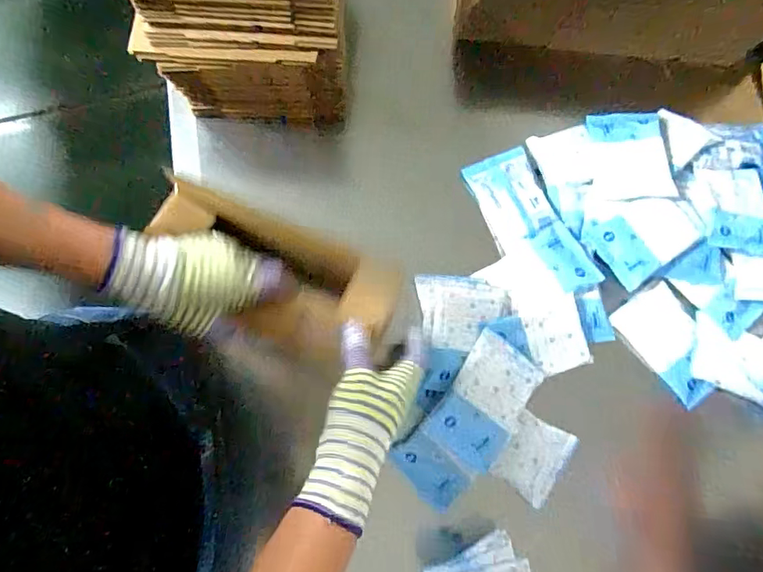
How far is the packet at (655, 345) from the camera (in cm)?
59.2
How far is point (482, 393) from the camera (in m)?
0.530
